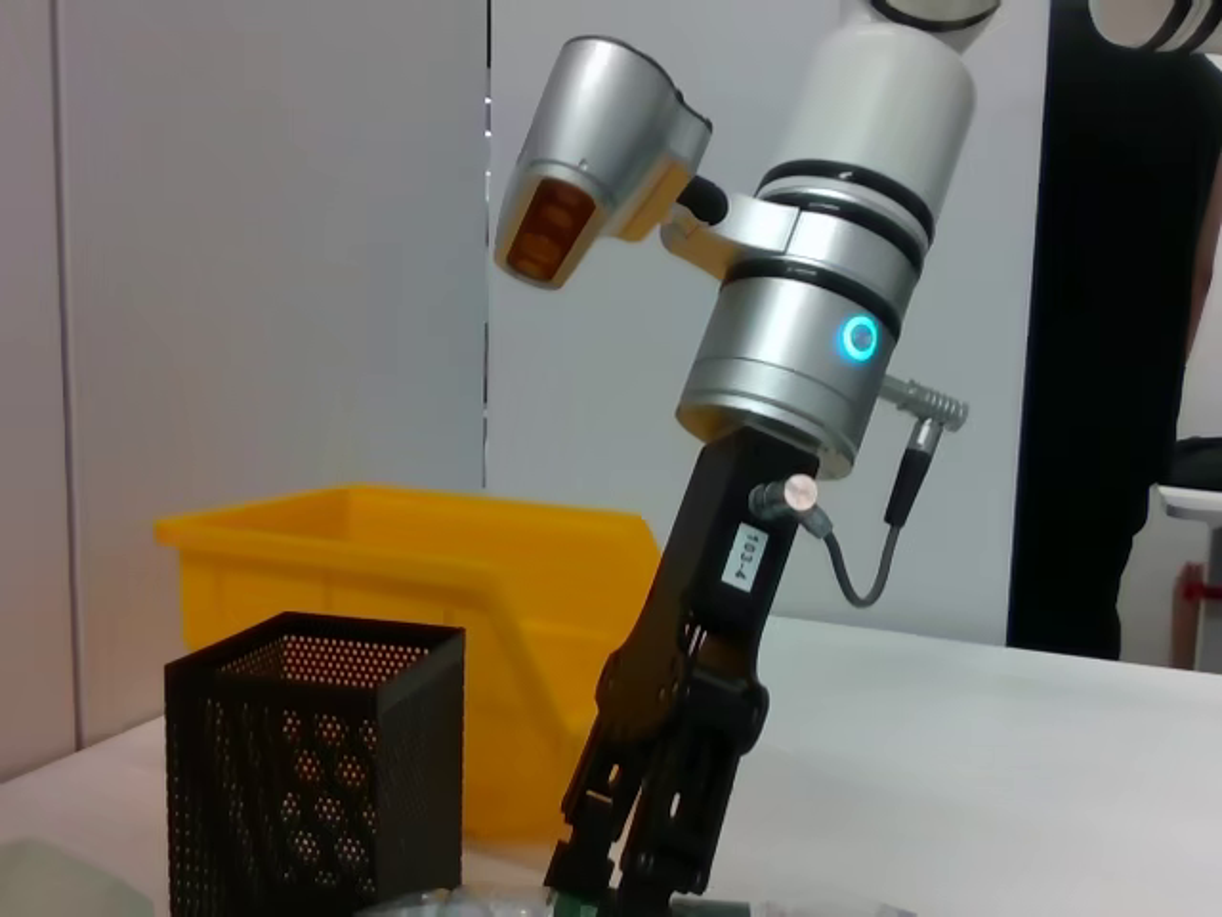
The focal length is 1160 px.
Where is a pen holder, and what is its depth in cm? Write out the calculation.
Position in the image: (316, 784)
Edges: (165, 765), (463, 765)
Apparent size = 463 - 165 = 298 px
Actual size ≈ 9.8 cm
Distance = focal length · actual size / apparent size = 1160 · 9.8 / 298 = 38.1 cm
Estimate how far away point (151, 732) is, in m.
0.602
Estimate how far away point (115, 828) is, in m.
0.494
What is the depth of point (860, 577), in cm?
84.9
